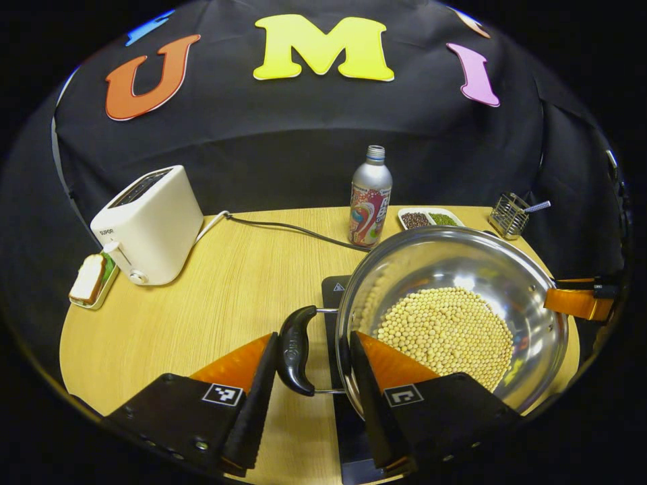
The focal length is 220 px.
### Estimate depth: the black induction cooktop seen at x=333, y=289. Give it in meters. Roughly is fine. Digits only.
0.28

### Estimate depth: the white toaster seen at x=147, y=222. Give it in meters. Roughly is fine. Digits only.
0.23

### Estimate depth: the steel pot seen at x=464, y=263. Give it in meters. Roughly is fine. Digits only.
0.22

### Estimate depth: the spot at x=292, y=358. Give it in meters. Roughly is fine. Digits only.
0.12

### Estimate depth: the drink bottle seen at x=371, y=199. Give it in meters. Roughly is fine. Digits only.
0.30

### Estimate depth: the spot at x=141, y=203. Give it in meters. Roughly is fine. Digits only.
0.22

